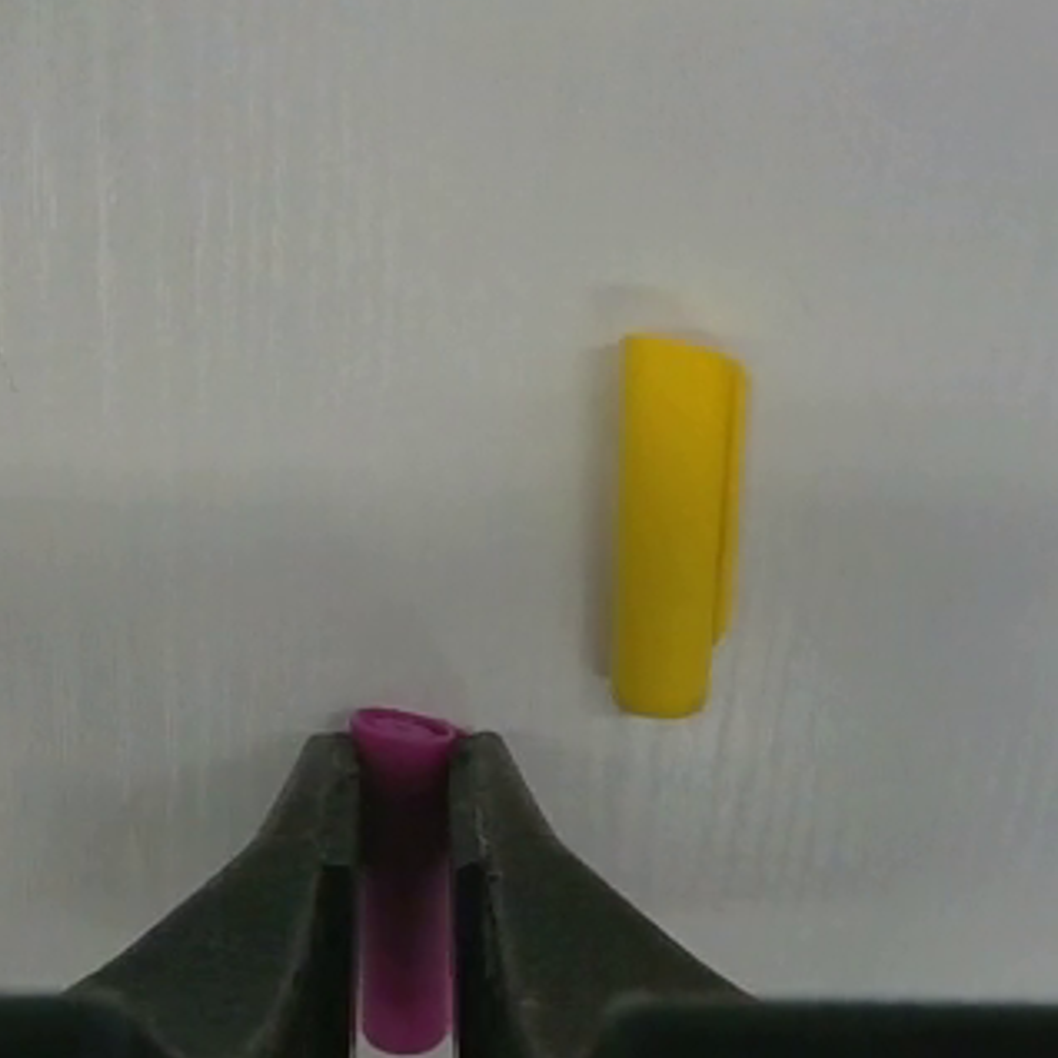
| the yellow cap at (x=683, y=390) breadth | 13 mm |
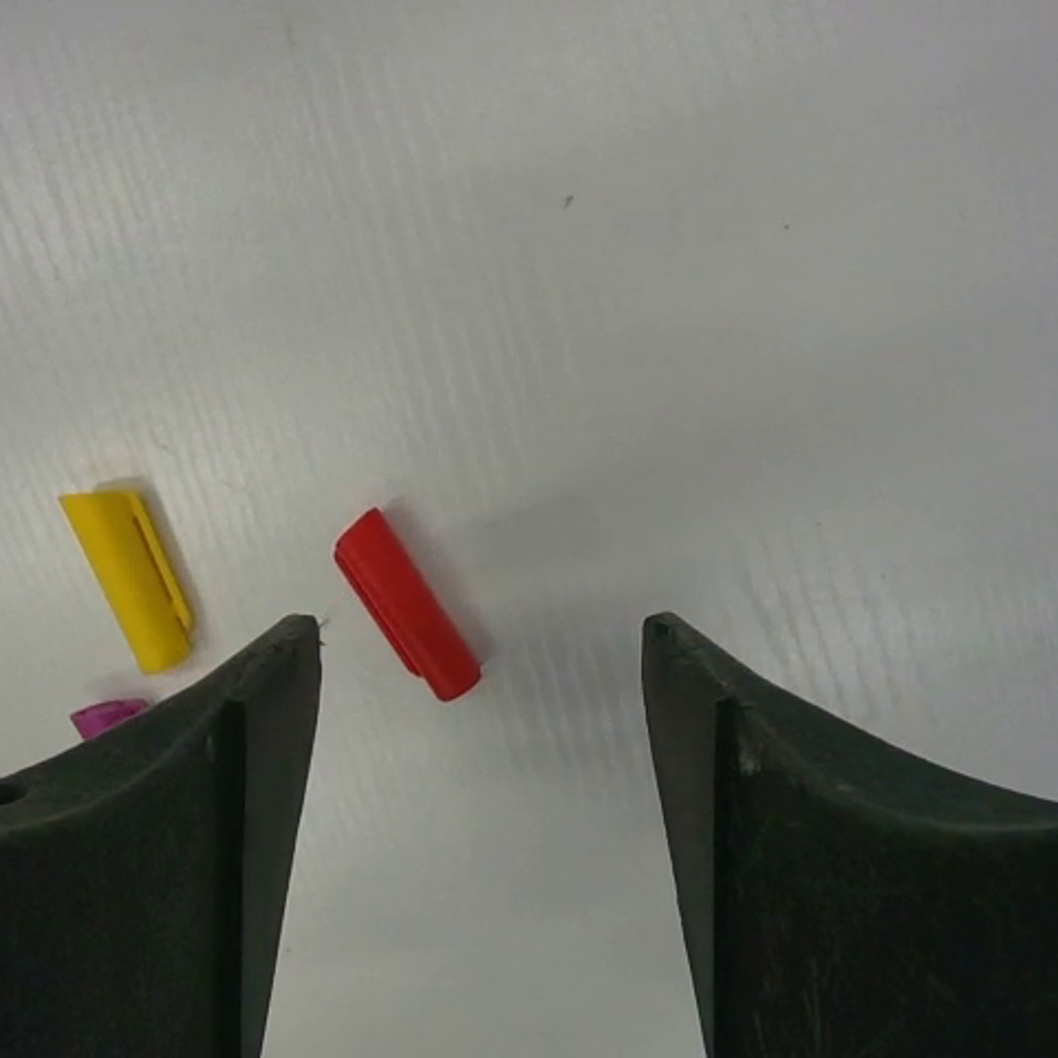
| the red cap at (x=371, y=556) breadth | 12 mm |
